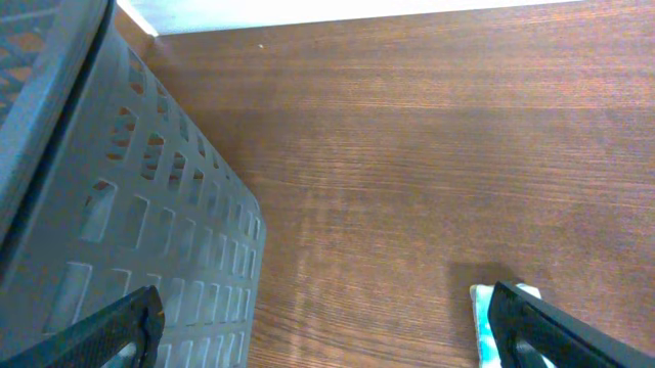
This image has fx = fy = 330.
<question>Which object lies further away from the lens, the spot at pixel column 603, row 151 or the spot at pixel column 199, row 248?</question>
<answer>the spot at pixel column 603, row 151</answer>
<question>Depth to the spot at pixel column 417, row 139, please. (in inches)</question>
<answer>15 inches</answer>
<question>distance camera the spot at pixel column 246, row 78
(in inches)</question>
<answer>19 inches</answer>
